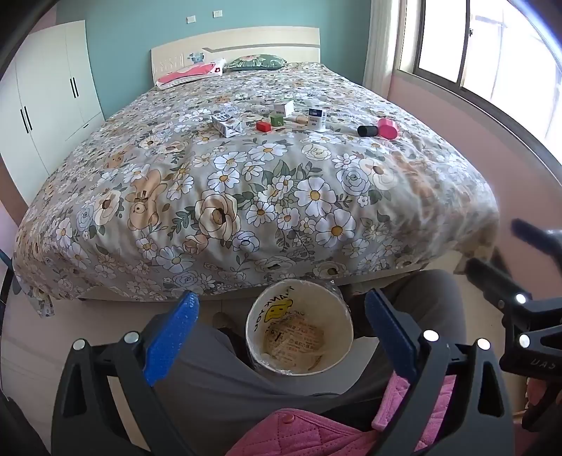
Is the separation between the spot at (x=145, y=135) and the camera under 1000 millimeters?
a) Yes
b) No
a
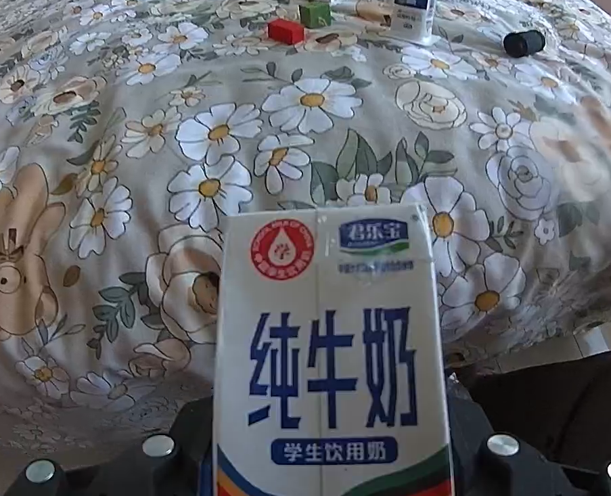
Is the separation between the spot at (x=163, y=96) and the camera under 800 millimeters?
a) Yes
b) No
a
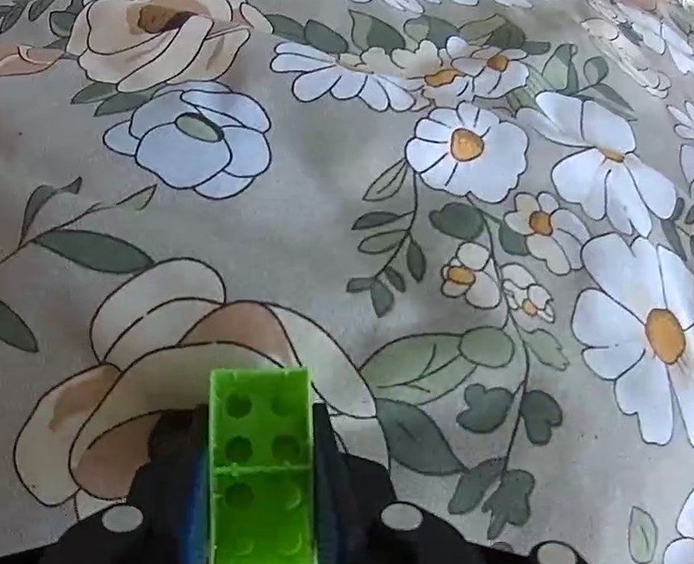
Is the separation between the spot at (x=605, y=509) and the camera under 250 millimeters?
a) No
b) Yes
b
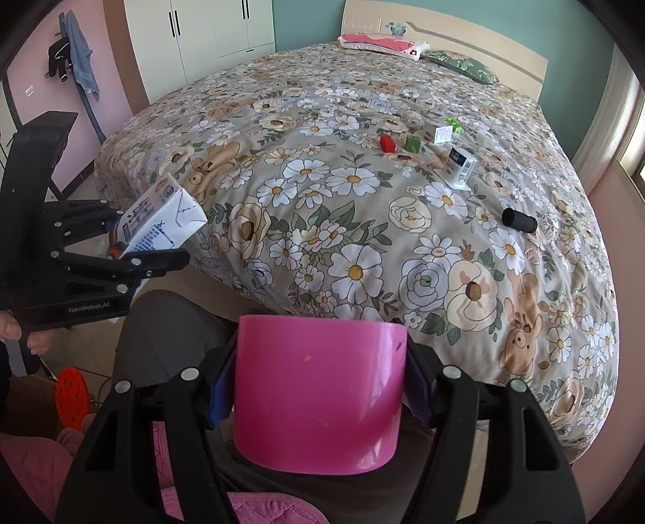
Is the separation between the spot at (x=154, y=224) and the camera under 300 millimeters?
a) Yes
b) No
a
